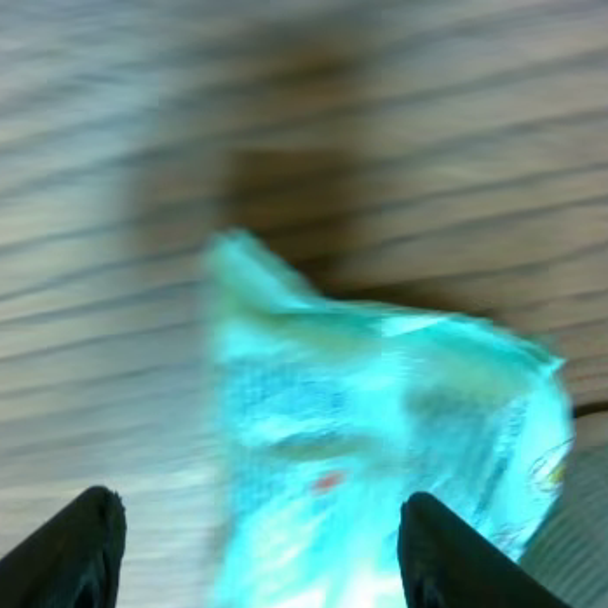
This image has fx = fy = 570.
- the pale green crinkled plastic packet seen at [392, 401] horizontal offset from tool tip: Right: 25 millimetres.
- approach-axis distance from the jaw tips to the pale green crinkled plastic packet seen at [392, 401]: 20 millimetres.
- the pale green crinkled plastic packet seen at [392, 401] up/down offset (gripper frame): Up: 10 millimetres.
